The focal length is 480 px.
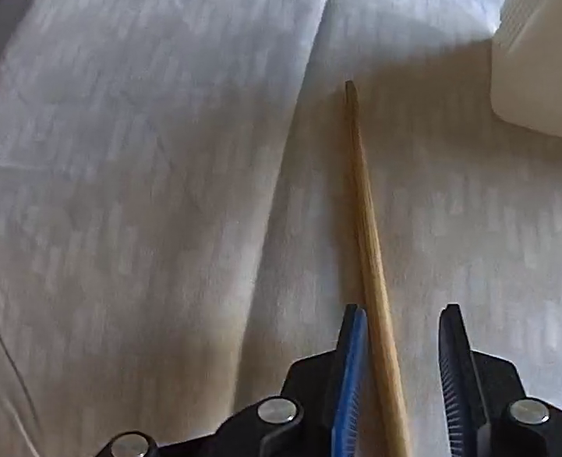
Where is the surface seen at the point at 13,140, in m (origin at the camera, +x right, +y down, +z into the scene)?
(-0.109, -0.032, 0.169)

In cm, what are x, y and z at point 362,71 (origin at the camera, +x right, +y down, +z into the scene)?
(3.0, -6.0, 17.6)

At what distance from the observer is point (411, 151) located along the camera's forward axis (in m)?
0.165

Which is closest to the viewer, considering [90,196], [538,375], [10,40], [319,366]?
[319,366]

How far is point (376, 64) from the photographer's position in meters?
0.177

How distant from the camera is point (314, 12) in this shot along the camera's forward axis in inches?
7.30

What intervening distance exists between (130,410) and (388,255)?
3.87 inches

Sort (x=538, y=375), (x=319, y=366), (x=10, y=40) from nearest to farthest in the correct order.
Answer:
(x=319, y=366) → (x=538, y=375) → (x=10, y=40)

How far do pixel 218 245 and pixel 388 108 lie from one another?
0.079m

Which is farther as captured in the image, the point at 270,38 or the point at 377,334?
the point at 270,38

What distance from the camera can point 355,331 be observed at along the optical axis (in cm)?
10.8

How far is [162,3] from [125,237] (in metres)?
0.103

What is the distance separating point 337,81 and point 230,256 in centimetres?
7.6

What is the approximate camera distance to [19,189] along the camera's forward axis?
0.162m

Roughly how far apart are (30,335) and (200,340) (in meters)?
0.062

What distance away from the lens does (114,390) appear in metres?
0.142

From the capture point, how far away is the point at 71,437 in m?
0.137

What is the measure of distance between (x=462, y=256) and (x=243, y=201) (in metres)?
0.076

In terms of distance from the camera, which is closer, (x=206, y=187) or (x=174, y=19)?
(x=206, y=187)

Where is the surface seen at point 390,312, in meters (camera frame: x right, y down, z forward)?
(0.034, 0.027, 0.147)

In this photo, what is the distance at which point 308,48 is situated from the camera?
179mm

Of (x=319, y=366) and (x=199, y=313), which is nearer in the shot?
(x=319, y=366)

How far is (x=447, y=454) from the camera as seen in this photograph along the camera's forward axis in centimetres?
13.3
